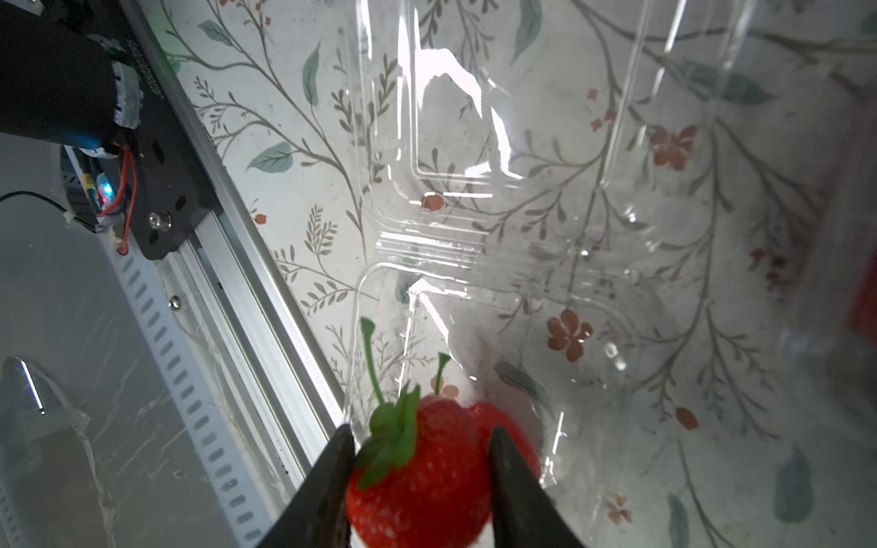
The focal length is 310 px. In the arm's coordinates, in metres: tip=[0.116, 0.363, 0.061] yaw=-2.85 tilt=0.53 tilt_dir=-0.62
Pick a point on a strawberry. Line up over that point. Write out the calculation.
Strawberry: at (426, 479)
Where the gripper would land: (427, 444)
Offset right in the picture ≈ 0.006 m
Offset up in the picture ≈ 0.003 m
Picture right, in the arm's axes = (cos(yaw), sin(yaw)) = (cos(-2.85), sin(-2.85)) = (-0.958, -0.287)
Picture up, in the arm's axes = (-sin(yaw), cos(yaw)) = (0.287, -0.958)
Move = offset right × picture right + offset up × picture up = 0.006 × (-0.958, -0.287) + 0.003 × (0.287, -0.958) = (-0.005, -0.005) m
New position = tip + move = (0.116, 0.363) + (-0.005, -0.005) = (0.111, 0.358) m
Distance to move = √((-0.005)² + (-0.005)²) = 0.007 m
Lined up already (within 0.02 m)? 0.007 < 0.02, so yes
